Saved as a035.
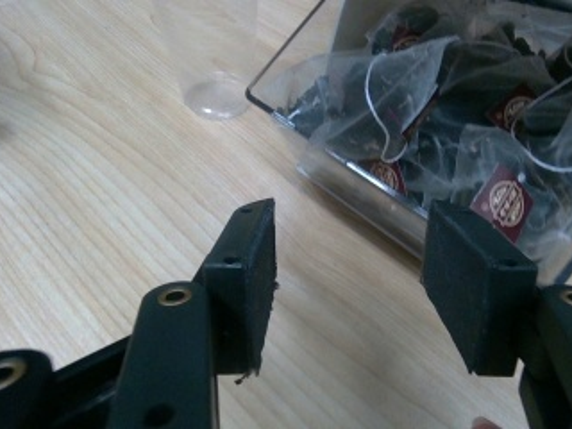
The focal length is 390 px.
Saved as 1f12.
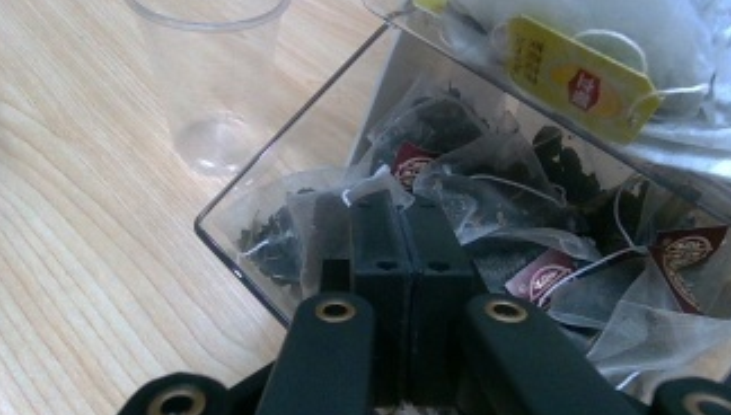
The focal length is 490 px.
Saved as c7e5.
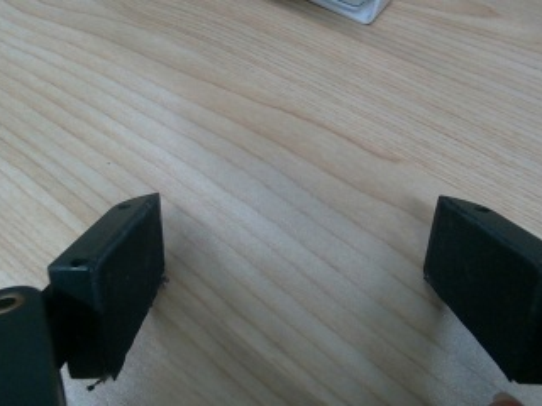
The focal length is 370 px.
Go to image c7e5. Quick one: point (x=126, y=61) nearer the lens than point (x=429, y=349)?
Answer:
Nope.
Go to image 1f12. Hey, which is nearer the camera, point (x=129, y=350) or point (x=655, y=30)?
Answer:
point (x=655, y=30)
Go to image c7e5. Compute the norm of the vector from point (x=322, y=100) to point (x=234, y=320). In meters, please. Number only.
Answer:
0.08
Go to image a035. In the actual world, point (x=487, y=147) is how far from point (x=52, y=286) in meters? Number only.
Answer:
0.20
